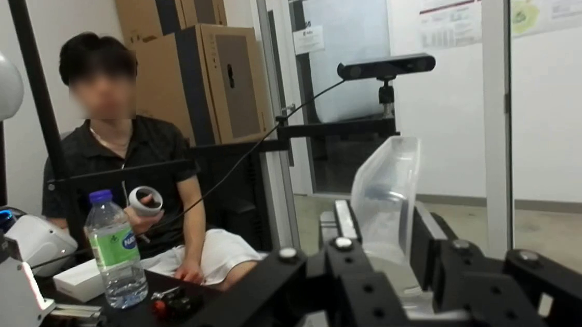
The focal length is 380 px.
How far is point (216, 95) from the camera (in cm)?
240.6
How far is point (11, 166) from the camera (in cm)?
202.9
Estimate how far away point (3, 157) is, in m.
0.94
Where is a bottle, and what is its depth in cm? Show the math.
Position in the image: (109, 232)
Edge pixels: (97, 191), (132, 305)
Size in pixels = √((132 − 97)² + (305 − 191)²) = 119 px
Physical size ≈ 20.9 cm
Depth = focal length × physical size / size in pixels = 380 × 20.9 / 119 = 66.7 cm
